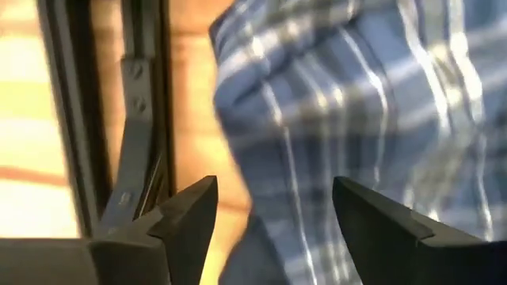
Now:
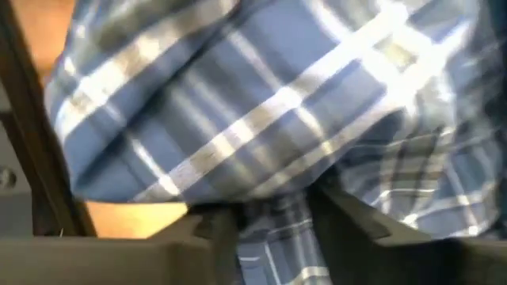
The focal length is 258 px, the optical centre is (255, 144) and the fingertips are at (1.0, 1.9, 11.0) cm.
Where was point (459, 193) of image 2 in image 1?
[483, 203]
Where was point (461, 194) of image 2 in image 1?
[485, 204]
